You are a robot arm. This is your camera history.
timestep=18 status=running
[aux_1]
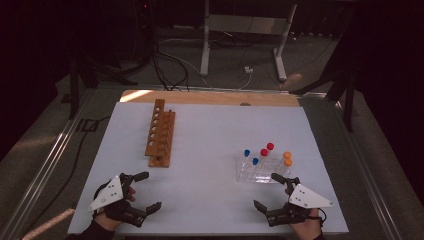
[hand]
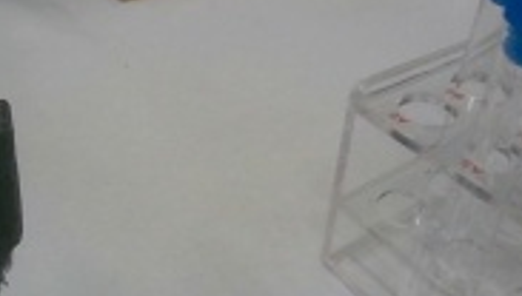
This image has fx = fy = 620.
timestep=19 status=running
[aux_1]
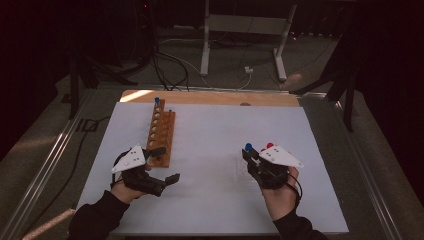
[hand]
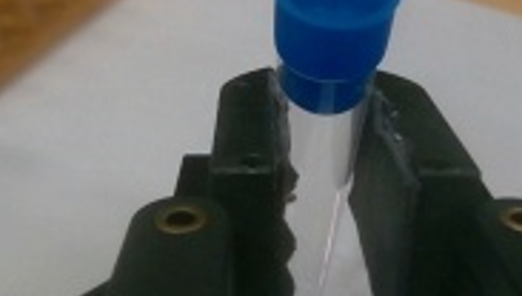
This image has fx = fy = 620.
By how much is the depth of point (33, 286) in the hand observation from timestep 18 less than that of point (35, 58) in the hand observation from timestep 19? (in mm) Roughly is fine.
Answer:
166 millimeters
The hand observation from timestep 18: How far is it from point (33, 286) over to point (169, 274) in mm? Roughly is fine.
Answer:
45 millimeters
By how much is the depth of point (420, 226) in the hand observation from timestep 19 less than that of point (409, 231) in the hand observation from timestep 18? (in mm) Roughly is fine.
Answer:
152 millimeters
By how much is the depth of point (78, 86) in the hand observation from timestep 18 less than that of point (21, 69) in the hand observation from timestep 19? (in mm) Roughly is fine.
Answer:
64 millimeters
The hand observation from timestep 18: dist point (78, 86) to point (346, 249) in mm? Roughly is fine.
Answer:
157 millimeters
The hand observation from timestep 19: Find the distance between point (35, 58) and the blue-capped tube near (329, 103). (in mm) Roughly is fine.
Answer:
334 millimeters
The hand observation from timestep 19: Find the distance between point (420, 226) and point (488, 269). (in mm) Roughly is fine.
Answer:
11 millimeters
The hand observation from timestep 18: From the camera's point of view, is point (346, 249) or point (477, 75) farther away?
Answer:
point (346, 249)
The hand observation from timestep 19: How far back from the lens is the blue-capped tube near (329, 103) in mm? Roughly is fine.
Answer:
76 millimeters
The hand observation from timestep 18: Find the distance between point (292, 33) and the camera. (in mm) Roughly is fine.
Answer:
362 millimeters
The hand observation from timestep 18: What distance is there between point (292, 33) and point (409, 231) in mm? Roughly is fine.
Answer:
169 millimeters
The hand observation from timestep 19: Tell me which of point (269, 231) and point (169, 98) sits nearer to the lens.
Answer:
point (269, 231)
